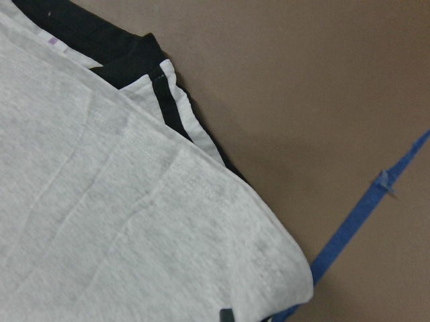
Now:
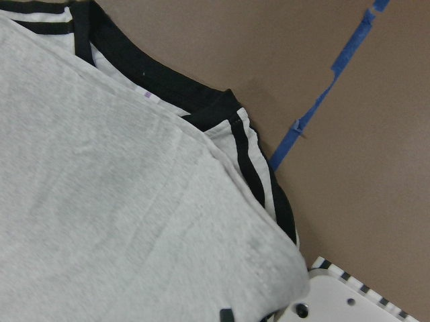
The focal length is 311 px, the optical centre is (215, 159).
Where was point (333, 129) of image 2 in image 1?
out of view
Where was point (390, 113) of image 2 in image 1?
out of view
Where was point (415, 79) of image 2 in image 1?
out of view
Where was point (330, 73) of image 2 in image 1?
out of view
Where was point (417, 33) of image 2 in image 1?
out of view
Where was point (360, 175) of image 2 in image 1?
out of view
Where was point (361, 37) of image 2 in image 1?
out of view
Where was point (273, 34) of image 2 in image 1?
[356, 51]
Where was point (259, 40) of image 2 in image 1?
[336, 58]
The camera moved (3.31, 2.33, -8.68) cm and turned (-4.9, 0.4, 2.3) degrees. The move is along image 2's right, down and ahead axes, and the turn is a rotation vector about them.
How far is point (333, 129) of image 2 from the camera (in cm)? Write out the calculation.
Match in image 1: out of view, so can't triangulate
Depth: about 27.5 cm
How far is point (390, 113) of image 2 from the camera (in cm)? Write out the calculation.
Match in image 1: out of view, so can't triangulate
Depth: about 26.7 cm
